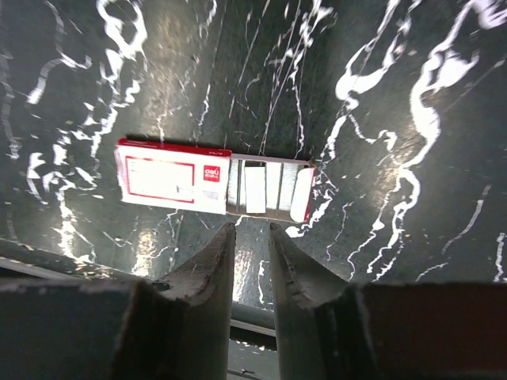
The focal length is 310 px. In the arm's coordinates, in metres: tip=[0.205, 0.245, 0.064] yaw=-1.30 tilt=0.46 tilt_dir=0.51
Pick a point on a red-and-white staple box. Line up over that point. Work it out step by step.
Red-and-white staple box: pixel (175, 178)
Going straight down, the gripper lands at: (262, 194)
Error right in the image ≈ -0.052 m
Error up in the image ≈ 0.010 m
Image right, in the arm's axes = (cos(yaw), sin(yaw)) = (cos(-1.30), sin(-1.30)) = (0.267, -0.964)
Image up, in the arm's axes = (-sin(yaw), cos(yaw)) = (0.964, 0.267)
Move = error right × image right + error up × image up = -0.052 × (0.267, -0.964) + 0.010 × (0.964, 0.267) = (-0.004, 0.053) m
Target = tip + move = (0.205, 0.245) + (-0.004, 0.053) = (0.201, 0.298) m
Distance to move = √((-0.004)² + 0.053²) = 0.053 m
Lined up to begin with (within 0.02 m)? 0.053 ≥ 0.02, so no
